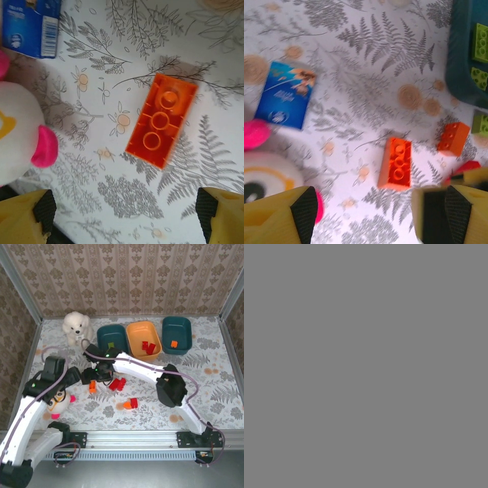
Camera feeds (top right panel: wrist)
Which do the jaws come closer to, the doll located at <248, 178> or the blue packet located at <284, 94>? the doll
